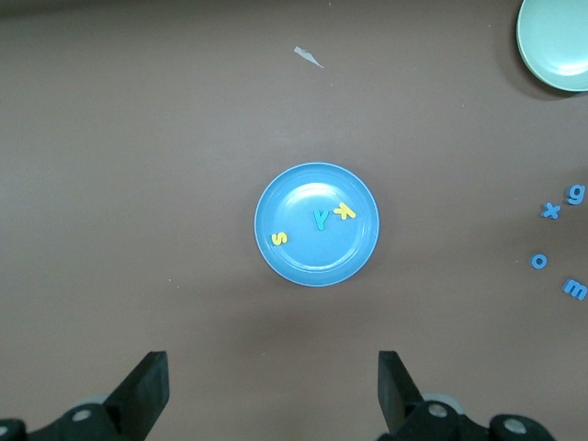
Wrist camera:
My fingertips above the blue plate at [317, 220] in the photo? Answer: no
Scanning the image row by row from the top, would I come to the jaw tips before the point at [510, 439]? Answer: yes
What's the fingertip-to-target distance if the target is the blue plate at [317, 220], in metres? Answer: 0.422 m
